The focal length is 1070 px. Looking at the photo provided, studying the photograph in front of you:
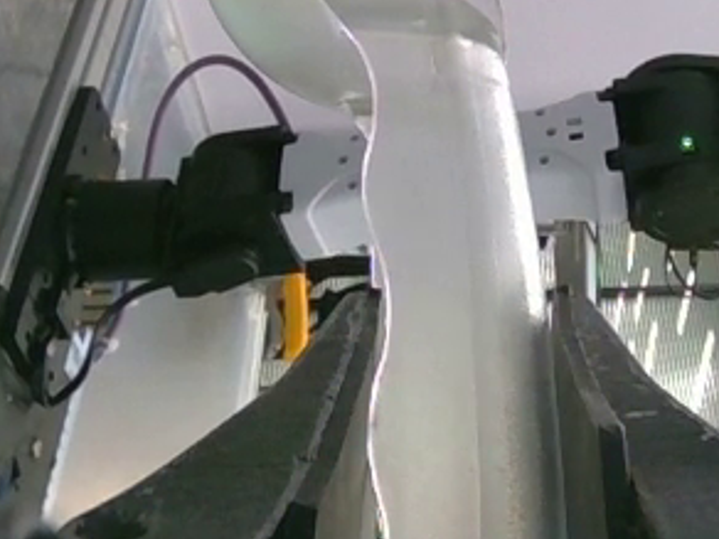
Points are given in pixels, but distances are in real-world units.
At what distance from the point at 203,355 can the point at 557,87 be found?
0.411 meters

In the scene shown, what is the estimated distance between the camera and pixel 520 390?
0.127 meters

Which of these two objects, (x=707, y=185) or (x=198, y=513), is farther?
(x=707, y=185)

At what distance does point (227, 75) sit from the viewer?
985 millimetres

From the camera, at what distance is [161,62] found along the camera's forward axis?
34.96 inches

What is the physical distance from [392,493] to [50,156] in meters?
0.573

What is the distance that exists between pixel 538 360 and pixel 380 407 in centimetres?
2.0

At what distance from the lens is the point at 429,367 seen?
5.10 inches

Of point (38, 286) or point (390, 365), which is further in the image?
point (38, 286)

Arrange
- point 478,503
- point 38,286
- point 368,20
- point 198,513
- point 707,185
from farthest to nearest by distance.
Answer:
1. point 38,286
2. point 707,185
3. point 368,20
4. point 478,503
5. point 198,513

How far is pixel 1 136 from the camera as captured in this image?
59.8cm

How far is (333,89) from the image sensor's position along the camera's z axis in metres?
0.163

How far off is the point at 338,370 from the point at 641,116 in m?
0.490

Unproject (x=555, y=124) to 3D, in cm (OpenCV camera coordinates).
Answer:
(10.8, -8.0, 57.4)

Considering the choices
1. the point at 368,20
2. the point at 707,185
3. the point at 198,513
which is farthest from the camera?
the point at 707,185

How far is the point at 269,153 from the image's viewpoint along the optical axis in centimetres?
63.2

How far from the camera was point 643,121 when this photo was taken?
56.2 cm

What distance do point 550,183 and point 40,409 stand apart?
31.8 centimetres

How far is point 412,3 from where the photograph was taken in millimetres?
157

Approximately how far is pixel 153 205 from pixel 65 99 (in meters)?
0.094

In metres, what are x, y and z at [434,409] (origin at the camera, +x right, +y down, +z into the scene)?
(0.009, 0.016, 0.126)

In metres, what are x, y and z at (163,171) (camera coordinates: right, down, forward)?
(-0.155, -0.082, 0.883)

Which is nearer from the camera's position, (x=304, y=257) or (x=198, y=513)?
(x=198, y=513)
